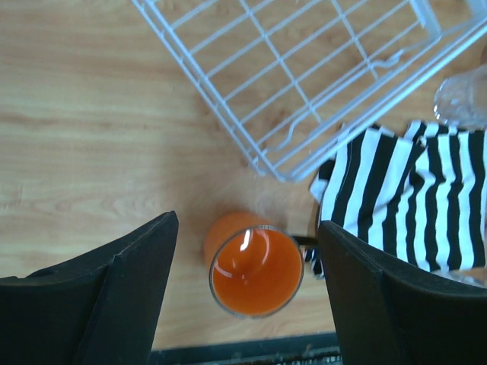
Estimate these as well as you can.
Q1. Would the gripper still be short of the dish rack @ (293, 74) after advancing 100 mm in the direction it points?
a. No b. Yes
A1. b

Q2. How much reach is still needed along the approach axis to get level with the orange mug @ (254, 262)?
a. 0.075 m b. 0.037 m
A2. a

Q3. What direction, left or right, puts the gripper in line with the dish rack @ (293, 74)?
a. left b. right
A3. b

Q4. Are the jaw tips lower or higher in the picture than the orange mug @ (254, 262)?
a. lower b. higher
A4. b

